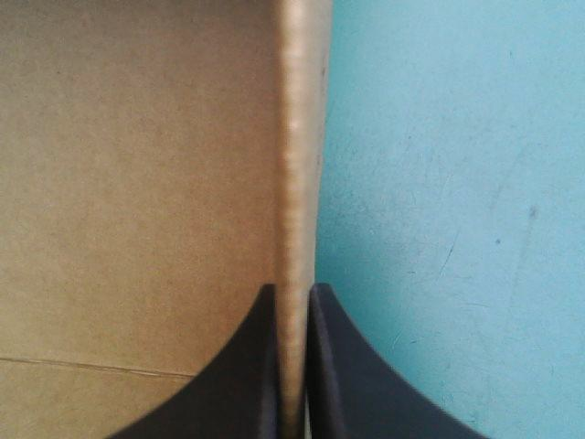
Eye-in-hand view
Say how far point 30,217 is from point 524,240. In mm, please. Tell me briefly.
The 3D distance between point 30,217 and point 524,240 comes to 352 mm.

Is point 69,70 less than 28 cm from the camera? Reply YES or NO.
YES.

